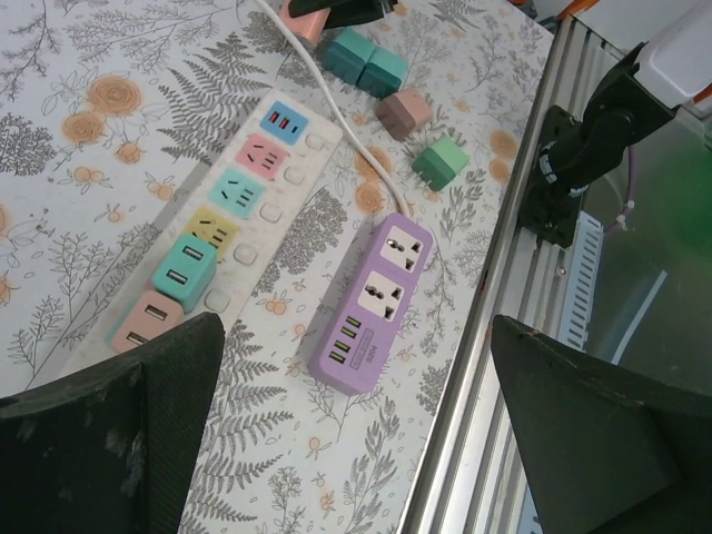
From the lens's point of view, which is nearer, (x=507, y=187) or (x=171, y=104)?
(x=171, y=104)

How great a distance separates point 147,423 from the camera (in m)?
0.097

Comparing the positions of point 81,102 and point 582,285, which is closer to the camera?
point 81,102

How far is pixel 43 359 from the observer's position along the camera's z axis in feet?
0.953

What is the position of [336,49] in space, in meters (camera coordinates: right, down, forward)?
(-0.016, -0.222, 0.441)

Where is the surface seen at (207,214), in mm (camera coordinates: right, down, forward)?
(-110, -41, 331)

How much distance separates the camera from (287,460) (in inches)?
12.73

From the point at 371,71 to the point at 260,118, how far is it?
144 millimetres

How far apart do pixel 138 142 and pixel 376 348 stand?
26.1cm

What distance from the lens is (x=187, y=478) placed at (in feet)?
0.391

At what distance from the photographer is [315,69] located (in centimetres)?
40.0

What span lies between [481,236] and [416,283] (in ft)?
0.406

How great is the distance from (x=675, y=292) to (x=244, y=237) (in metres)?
0.531

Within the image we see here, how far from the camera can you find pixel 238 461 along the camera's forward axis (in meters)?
0.312

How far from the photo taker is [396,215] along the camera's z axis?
0.393 m

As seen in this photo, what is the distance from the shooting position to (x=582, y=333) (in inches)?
18.26

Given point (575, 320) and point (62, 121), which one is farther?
point (575, 320)
